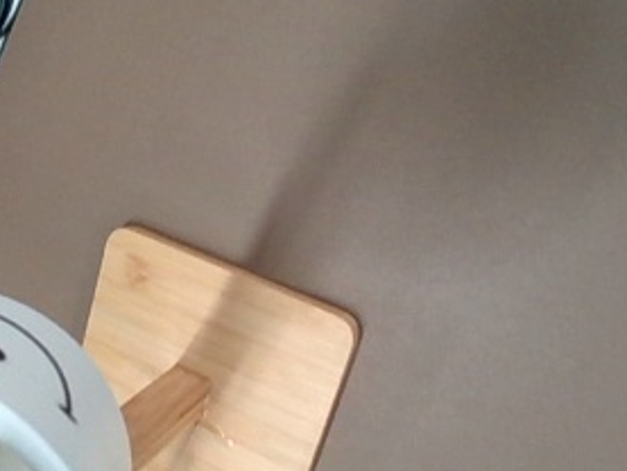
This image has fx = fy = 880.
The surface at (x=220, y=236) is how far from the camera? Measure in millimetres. 507
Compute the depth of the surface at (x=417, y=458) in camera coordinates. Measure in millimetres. 491
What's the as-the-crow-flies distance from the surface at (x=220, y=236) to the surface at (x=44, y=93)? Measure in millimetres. 145
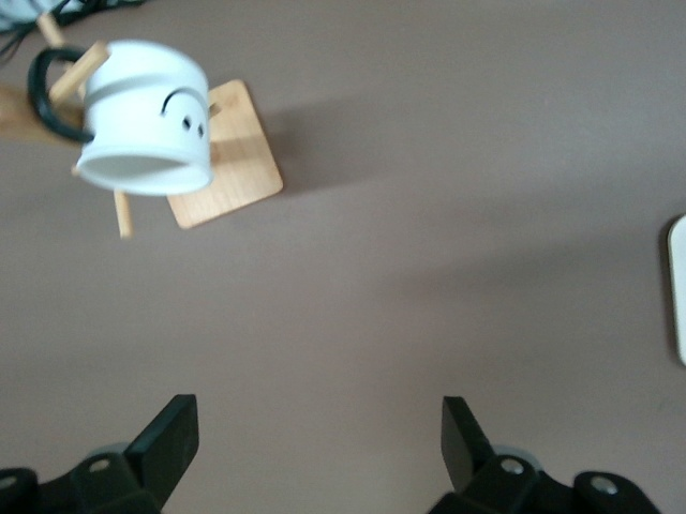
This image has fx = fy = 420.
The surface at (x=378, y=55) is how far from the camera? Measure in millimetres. 549
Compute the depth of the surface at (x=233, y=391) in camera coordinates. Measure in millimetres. 623
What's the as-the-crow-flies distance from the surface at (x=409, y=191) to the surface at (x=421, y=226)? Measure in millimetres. 51
